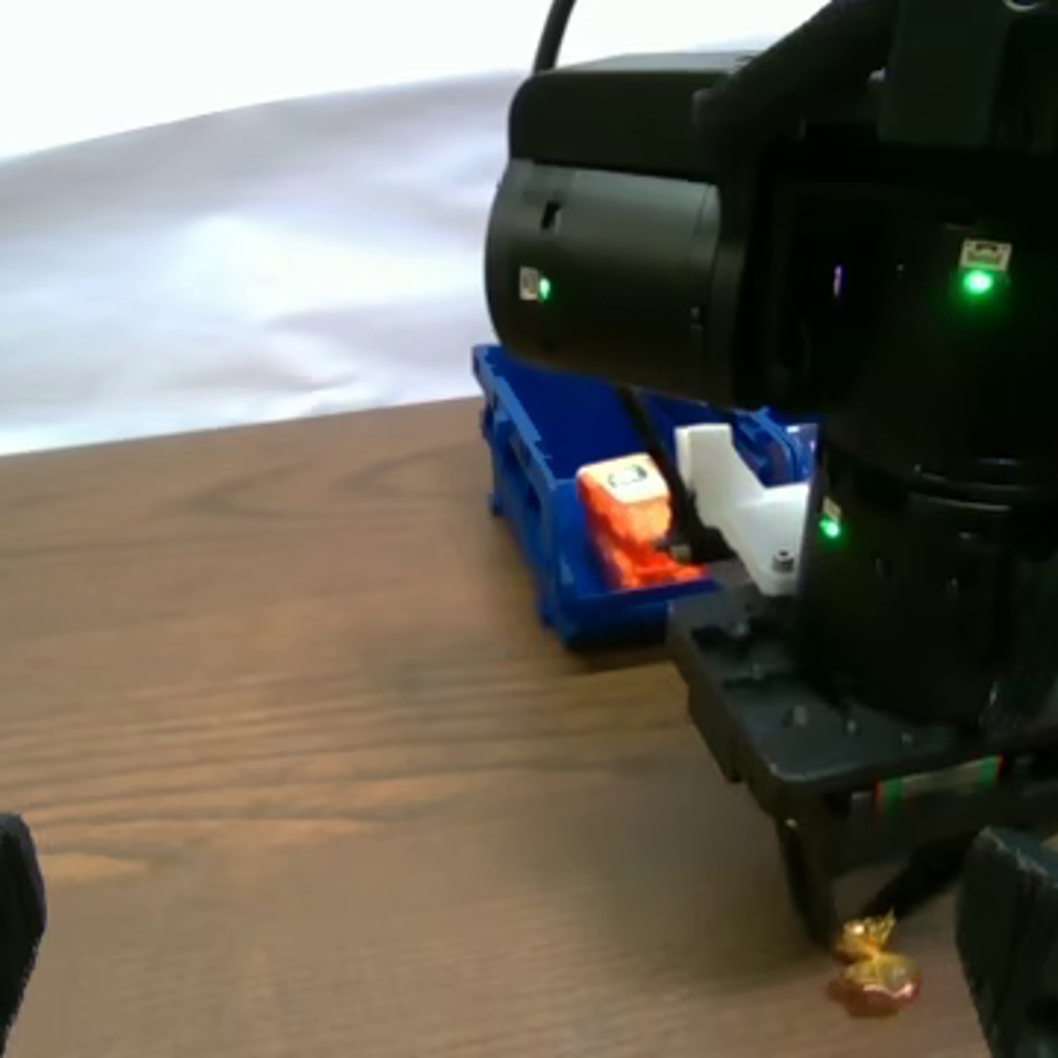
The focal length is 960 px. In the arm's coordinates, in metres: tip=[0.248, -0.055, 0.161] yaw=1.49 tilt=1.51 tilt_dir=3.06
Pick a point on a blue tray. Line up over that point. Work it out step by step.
Blue tray: pixel (562, 401)
Spot straight below the gripper: below the image
Offset right in the image ≈ 0.015 m
Offset up in the image ≈ 0.399 m
Image right, in the arm's axes = (cos(yaw), sin(yaw)) = (cos(1.49), sin(1.49)) = (0.081, 0.997)
Image up, in the arm's axes = (-sin(yaw), cos(yaw)) = (-0.997, 0.081)
Move = offset right × image right + offset up × image up = 0.015 × (0.081, 0.997) + 0.399 × (-0.997, 0.081) = (-0.397, 0.047) m
Target = tip + move = (0.248, -0.055) + (-0.397, 0.047) = (-0.149, -0.008) m
Distance to move = √((-0.397)² + 0.047²) = 0.400 m
Already lined up (within 0.02 m)? 0.400 ≥ 0.02, so no
